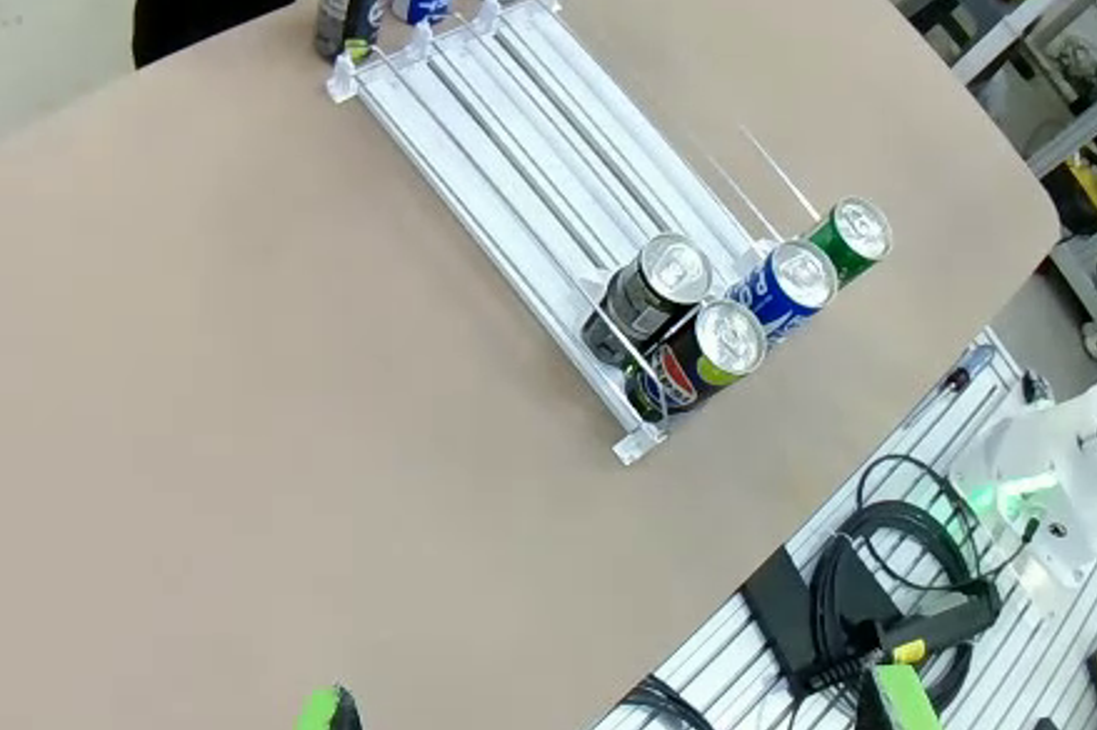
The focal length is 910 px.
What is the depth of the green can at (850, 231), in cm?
65.2
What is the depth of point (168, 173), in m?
0.60
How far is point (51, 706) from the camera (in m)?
0.48
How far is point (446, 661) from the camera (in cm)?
57.2
